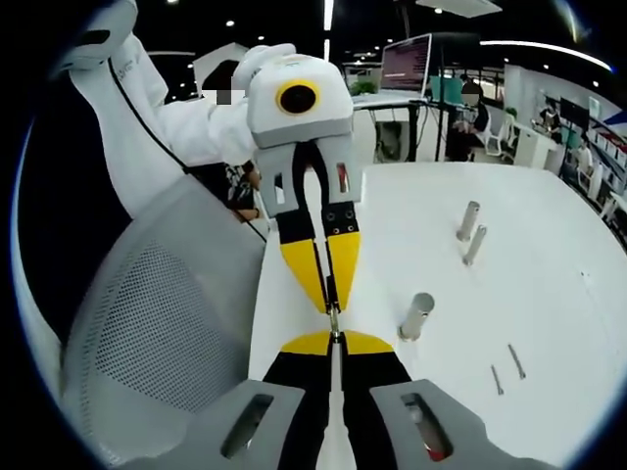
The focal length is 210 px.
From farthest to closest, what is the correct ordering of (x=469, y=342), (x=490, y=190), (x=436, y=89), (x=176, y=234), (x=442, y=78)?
(x=436, y=89) → (x=442, y=78) → (x=490, y=190) → (x=176, y=234) → (x=469, y=342)

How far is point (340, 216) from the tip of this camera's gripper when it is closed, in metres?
0.077

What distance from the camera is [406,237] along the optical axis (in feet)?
1.000

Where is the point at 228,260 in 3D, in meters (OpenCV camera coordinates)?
(-0.130, 0.027, 0.256)

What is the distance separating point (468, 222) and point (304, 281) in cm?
27.0

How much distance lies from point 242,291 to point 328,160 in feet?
0.674

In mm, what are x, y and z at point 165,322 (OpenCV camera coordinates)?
(-158, 81, 148)

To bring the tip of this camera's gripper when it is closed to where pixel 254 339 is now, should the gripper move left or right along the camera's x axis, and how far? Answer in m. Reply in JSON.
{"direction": "left", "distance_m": 0.086}

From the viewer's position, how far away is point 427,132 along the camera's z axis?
164.0 cm

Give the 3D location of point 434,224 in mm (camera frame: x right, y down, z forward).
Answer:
(182, -27, 319)

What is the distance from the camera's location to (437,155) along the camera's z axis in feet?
5.366

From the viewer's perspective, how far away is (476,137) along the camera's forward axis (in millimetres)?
1555

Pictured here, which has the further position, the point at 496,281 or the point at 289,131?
the point at 496,281

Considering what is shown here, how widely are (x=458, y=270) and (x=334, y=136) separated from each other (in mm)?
232

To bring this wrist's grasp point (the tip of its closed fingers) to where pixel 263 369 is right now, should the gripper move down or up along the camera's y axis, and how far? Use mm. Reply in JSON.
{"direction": "down", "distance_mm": 73}

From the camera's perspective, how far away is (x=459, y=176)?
44.6 centimetres

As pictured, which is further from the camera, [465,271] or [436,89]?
[436,89]

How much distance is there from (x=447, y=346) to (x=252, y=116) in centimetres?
27.0

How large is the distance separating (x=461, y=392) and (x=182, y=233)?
34.5 cm

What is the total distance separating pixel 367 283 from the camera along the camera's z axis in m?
0.252

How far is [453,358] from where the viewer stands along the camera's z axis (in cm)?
16.0

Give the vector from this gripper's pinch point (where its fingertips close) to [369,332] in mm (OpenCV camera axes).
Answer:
(42, 35, 76)

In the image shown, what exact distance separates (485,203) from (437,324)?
323 millimetres

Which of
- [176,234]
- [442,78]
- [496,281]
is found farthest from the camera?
[442,78]

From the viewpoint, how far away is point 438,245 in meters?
0.284

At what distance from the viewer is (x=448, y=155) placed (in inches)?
73.18

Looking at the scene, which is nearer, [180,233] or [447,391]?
[447,391]
